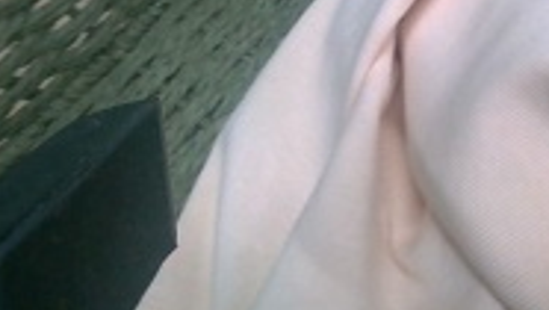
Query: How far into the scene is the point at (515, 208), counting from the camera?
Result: 9.8 cm
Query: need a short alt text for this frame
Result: Pale, softly folded material beside a dark angular object, with a green textured surface behind.
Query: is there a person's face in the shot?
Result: No, no face in view.
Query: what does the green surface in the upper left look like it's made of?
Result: It looks like a coarse woven material, with lighter flecks showing through the weave.
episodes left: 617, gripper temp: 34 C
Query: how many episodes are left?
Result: 617 episodes
